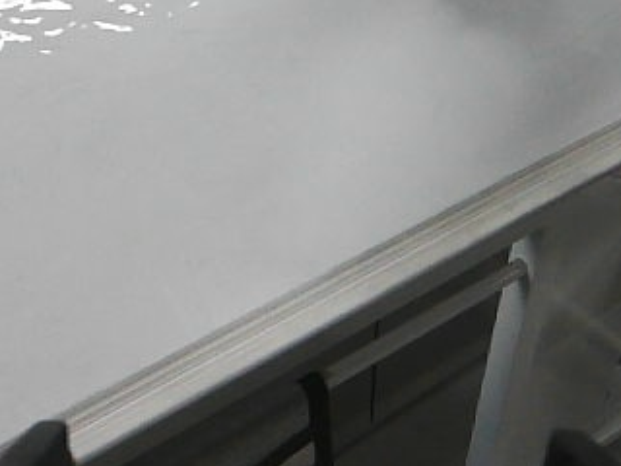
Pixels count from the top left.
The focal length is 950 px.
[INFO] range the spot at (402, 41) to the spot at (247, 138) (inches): 2.9
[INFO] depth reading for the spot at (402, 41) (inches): 14.4
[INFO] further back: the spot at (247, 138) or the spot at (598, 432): spot at (598, 432)
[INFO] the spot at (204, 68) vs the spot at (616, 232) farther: spot at (616, 232)
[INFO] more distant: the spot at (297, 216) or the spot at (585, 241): spot at (585, 241)
